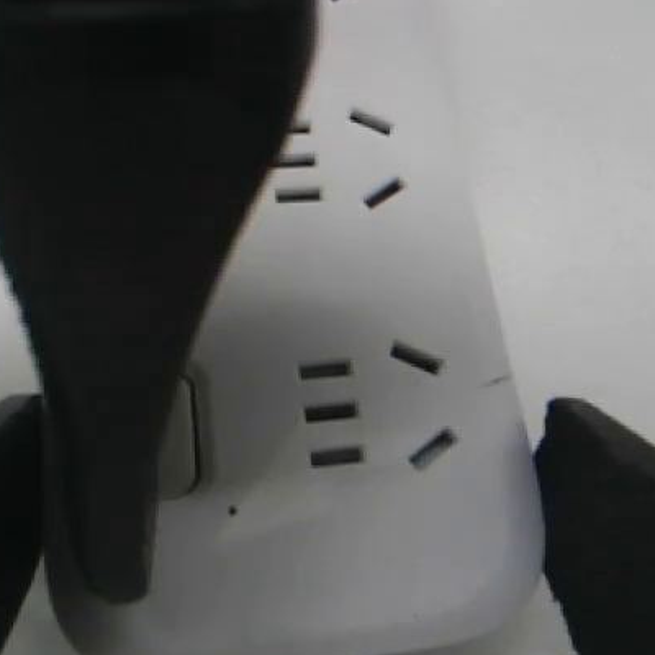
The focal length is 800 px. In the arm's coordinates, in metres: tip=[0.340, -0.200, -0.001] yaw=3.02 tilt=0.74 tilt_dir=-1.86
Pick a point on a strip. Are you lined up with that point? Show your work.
Strip: pixel (426, 537)
Where the gripper would land if lowered vertically: (301, 486)
Offset right in the image ≈ 0.015 m
Offset up in the image ≈ -0.007 m
Image right, in the arm's axes = (cos(yaw), sin(yaw)) = (cos(3.02), sin(3.02)) = (-0.993, 0.121)
Image up, in the arm's axes = (-sin(yaw), cos(yaw)) = (-0.121, -0.993)
Move = offset right · image right + offset up · image up = 0.015 · (-0.993, 0.121) + (-0.007) · (-0.121, -0.993) = (-0.014, 0.009) m
New position = tip + move = (0.340, -0.200) + (-0.014, 0.009) = (0.326, -0.191) m
Length of the move = √((-0.014)² + 0.009²) = 0.017 m
Lined up (within 0.02 m)? 0.017 < 0.02, so yes
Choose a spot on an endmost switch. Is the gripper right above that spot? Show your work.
Endmost switch: pixel (184, 436)
Where the gripper would land if lowered vertically: (301, 486)
Offset right in the image ≈ -0.018 m
Offset up in the image ≈ 0.005 m
Image right, in the arm's axes = (cos(yaw), sin(yaw)) = (cos(3.02), sin(3.02)) = (-0.993, 0.121)
Image up, in the arm's axes = (-sin(yaw), cos(yaw)) = (-0.121, -0.993)
Move = offset right · image right + offset up · image up = -0.018 · (-0.993, 0.121) + 0.005 · (-0.121, -0.993) = (0.017, -0.007) m
New position = tip + move = (0.340, -0.200) + (0.017, -0.007) = (0.357, -0.207) m
Length of the move = √(0.017² + (-0.007)²) = 0.018 m
Lined up (within 0.02 m)? 0.018 < 0.02, so yes
